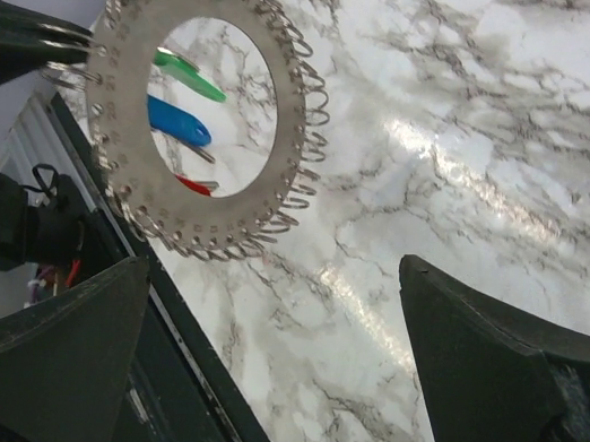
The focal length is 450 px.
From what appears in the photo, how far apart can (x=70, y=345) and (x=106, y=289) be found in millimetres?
22

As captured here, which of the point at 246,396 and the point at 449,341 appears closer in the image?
the point at 449,341

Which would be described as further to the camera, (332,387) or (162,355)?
(162,355)

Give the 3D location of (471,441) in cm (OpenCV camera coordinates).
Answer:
(3.6, 4.5, 9.2)

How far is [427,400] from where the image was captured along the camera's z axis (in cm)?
12.1

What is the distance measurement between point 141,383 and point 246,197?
0.944ft

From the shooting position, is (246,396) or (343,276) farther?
(246,396)

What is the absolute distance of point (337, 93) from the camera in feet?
1.227

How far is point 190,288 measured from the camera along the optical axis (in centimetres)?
42.1

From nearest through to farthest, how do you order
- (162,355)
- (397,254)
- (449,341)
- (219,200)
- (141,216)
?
1. (449,341)
2. (141,216)
3. (219,200)
4. (397,254)
5. (162,355)

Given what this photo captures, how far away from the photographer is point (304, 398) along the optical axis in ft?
1.113

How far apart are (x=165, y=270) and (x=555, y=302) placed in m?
0.340

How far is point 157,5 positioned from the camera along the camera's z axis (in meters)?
0.180

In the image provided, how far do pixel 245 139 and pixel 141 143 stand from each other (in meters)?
0.244

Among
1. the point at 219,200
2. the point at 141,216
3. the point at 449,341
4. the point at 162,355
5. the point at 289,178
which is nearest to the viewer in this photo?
the point at 449,341

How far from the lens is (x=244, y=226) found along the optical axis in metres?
0.229

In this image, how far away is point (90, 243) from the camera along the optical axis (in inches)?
19.93

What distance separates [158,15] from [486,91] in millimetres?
229

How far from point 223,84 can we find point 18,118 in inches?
16.61

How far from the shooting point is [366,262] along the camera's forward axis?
0.333 meters

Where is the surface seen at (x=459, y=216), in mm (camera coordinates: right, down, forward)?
(112, -3, 303)

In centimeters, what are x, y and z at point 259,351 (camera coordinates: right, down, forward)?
(-2.9, 10.7, 36.8)

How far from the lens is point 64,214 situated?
51.7 centimetres
